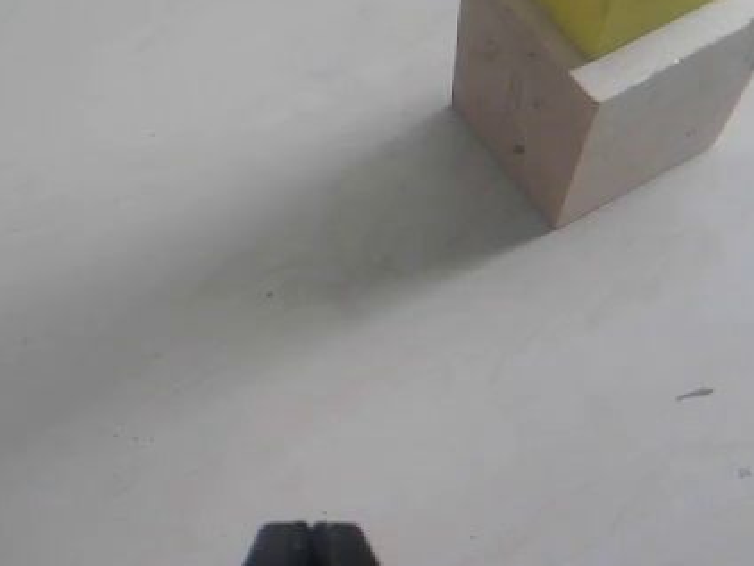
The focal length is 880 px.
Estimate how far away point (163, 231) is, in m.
0.373
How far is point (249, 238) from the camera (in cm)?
36.8
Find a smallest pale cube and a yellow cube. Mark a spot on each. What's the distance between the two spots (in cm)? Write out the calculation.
Smallest pale cube: pixel (581, 127), depth ≈ 30.3 cm
Yellow cube: pixel (604, 6), depth ≈ 27.6 cm
Gap across the image ≈ 3.1 cm
Depth gap = 30.3 - 27.6 = 2.7 cm
Total distance = sqrt(gap across the image^2 + depth gap^2) = sqrt(3.1^2 + 2.7^2) = 4.1 cm
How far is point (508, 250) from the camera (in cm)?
35.6
